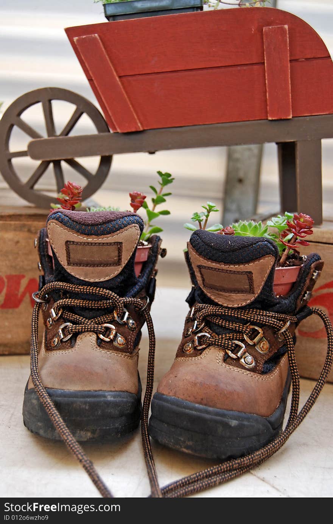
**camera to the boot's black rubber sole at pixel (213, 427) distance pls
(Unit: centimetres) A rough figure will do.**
42

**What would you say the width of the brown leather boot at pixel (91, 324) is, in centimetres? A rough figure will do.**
7

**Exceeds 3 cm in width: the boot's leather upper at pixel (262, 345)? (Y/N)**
Y

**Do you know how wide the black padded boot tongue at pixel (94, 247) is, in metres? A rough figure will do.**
0.06

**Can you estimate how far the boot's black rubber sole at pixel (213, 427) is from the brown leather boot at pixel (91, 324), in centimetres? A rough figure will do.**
10

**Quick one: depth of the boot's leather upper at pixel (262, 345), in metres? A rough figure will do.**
0.45

